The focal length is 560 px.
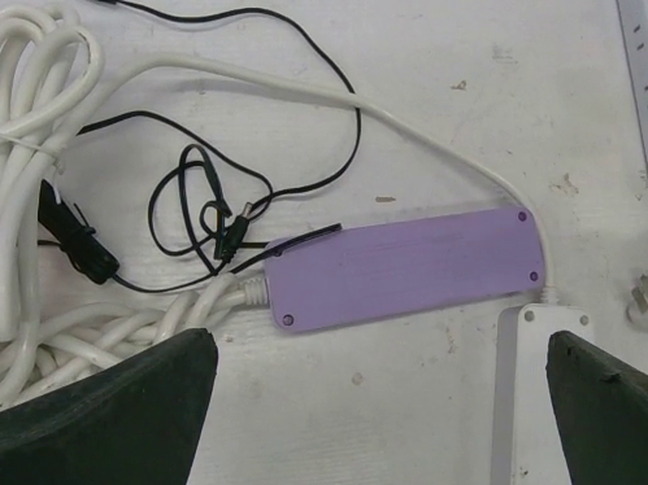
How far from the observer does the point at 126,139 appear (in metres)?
0.337

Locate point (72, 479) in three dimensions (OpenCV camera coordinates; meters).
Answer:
(-0.039, 0.037, 0.090)

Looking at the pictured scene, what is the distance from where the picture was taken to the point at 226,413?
12.52 inches

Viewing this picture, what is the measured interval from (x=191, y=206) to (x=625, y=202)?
282mm

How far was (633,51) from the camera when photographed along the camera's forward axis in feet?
1.230

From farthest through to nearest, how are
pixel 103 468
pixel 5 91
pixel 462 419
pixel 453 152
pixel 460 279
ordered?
pixel 453 152 → pixel 462 419 → pixel 460 279 → pixel 5 91 → pixel 103 468

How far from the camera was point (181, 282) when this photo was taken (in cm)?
32.5

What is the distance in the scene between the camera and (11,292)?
0.213 metres

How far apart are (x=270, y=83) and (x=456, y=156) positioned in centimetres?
12.1

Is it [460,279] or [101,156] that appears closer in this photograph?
[460,279]

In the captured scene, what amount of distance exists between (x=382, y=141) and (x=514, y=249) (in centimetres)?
10.6

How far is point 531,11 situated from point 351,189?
0.182 metres

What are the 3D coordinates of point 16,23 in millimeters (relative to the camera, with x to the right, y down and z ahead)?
(-131, -94, 266)

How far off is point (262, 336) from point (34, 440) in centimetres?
24.6

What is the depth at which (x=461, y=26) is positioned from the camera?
371 mm

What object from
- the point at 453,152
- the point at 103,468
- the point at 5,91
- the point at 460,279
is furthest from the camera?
the point at 453,152

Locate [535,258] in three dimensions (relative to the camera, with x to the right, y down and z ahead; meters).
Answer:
(0.125, 0.009, 0.319)

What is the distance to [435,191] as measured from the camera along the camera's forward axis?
351 millimetres

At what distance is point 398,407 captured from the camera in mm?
327

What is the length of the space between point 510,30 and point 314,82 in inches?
5.52

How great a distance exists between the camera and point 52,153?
0.815 ft

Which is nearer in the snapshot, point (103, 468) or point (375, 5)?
point (103, 468)
